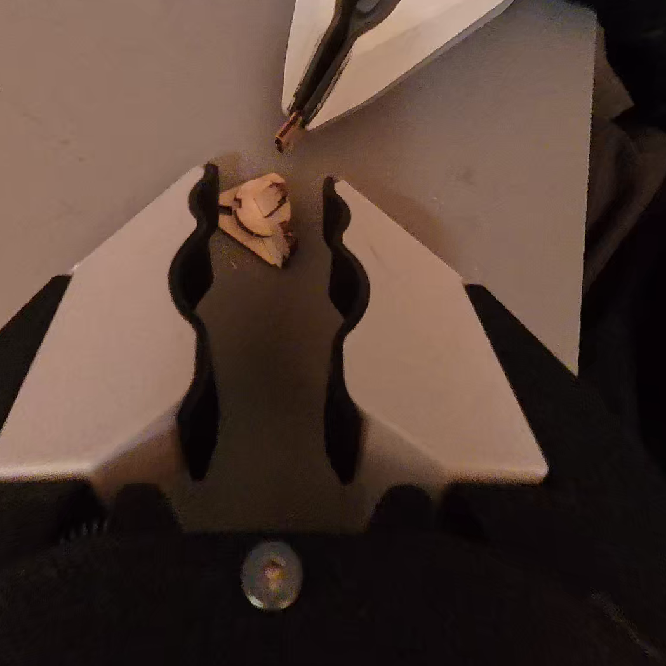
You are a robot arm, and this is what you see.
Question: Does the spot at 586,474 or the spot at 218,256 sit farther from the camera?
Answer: the spot at 218,256

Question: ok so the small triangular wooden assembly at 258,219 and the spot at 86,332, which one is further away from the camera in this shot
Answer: the small triangular wooden assembly at 258,219

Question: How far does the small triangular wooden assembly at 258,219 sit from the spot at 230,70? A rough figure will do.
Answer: 5 cm

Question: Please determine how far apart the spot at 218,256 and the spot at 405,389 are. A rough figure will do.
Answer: 9 cm

